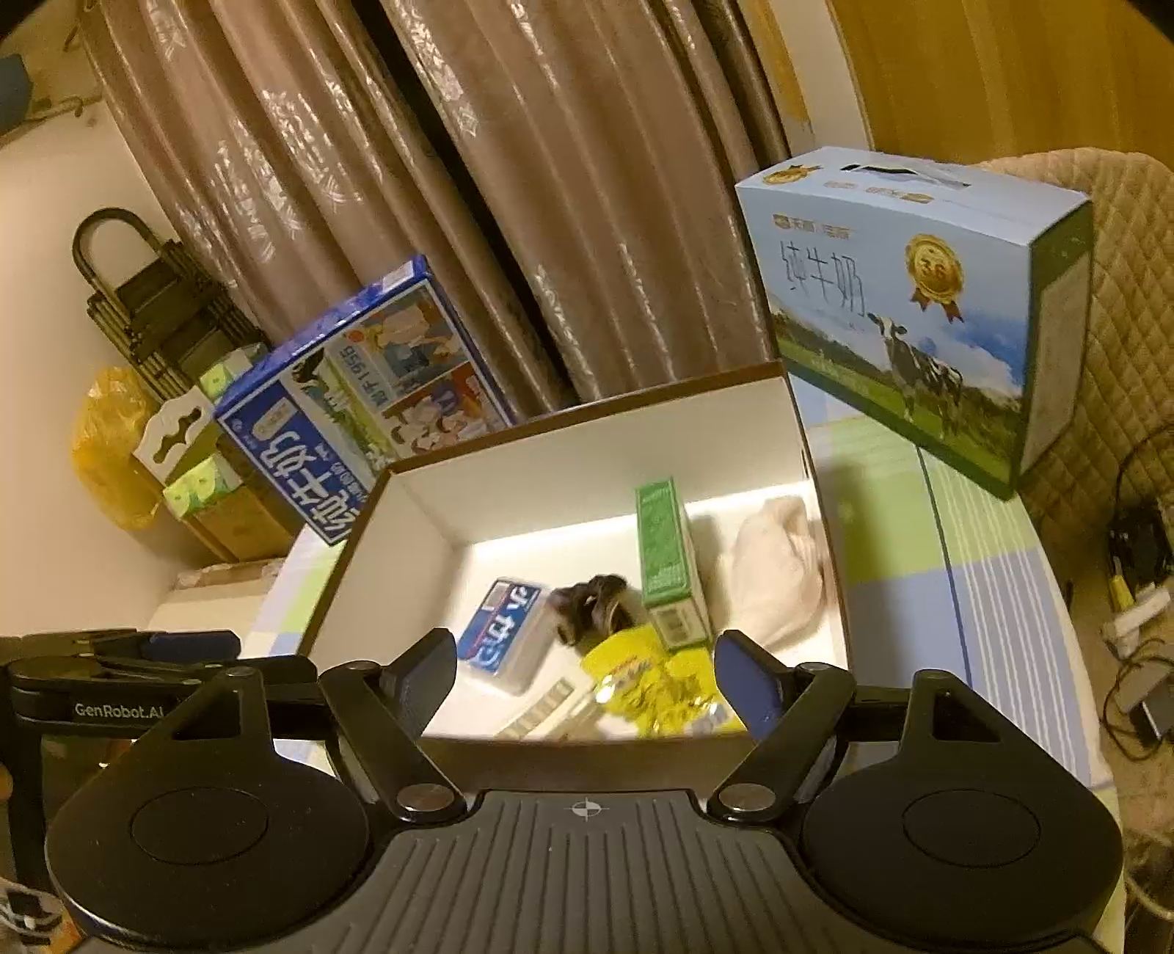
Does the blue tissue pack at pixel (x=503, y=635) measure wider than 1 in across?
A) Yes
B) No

A

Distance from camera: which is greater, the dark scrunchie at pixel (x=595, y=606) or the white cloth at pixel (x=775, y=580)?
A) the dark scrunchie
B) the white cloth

A

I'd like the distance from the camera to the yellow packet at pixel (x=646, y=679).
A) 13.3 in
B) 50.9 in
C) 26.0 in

A

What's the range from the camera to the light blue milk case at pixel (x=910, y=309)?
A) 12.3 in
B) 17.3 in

A

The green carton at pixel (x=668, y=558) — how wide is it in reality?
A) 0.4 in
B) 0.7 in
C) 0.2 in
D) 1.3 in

D

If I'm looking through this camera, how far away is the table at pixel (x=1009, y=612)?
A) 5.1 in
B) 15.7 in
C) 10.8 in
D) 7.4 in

C

